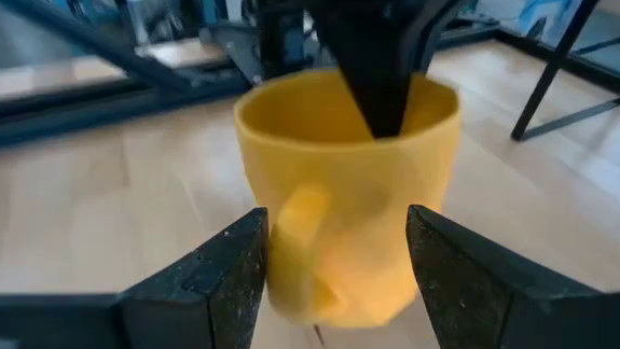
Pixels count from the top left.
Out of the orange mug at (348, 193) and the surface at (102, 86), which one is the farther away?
the surface at (102, 86)
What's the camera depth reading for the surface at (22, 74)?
approximately 450 millimeters
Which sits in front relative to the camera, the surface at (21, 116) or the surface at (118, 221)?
the surface at (118, 221)
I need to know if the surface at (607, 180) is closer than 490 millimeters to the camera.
yes
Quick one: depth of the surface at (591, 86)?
approximately 454 millimeters
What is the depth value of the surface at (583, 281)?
approximately 247 millimeters
